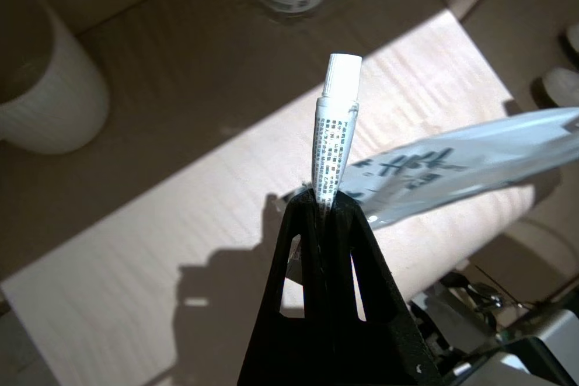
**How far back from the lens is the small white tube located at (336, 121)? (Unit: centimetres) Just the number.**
10.9

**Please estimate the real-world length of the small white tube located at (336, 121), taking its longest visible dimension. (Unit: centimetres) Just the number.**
4.7

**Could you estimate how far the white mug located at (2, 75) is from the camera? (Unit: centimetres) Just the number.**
27.4

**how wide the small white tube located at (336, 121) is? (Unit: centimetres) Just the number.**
1.2

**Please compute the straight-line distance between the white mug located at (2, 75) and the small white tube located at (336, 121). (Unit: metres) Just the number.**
0.287

